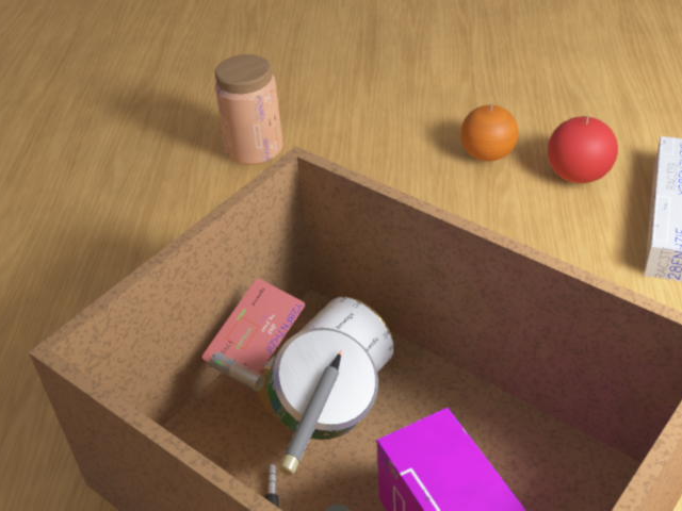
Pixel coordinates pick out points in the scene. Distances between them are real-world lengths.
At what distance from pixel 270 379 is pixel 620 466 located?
0.296m

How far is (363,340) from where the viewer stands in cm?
78.4

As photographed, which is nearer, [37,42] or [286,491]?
[286,491]

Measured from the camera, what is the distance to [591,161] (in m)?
0.981

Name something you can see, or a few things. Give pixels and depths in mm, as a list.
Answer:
- can (306, 373): 711 mm
- battery (237, 372): 752 mm
- marker (310, 417): 678 mm
- card (256, 326): 785 mm

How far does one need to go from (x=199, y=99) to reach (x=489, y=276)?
1.948ft

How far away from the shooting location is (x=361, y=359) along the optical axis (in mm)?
728

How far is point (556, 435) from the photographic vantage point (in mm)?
778

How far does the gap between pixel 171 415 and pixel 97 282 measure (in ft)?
0.685

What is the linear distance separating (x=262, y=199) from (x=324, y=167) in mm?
61

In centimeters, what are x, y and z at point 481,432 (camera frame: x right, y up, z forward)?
(12.0, -15.2, 78.4)

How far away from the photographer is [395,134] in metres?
1.115

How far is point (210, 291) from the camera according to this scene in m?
0.785

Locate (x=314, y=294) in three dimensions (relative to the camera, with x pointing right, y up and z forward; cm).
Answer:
(-2.6, -3.9, 91.8)

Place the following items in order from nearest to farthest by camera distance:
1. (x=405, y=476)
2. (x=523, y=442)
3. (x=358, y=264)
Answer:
(x=405, y=476) → (x=523, y=442) → (x=358, y=264)

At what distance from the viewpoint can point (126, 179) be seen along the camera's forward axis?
42.51 inches

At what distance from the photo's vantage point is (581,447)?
768 mm

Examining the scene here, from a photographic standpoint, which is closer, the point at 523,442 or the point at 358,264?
the point at 523,442
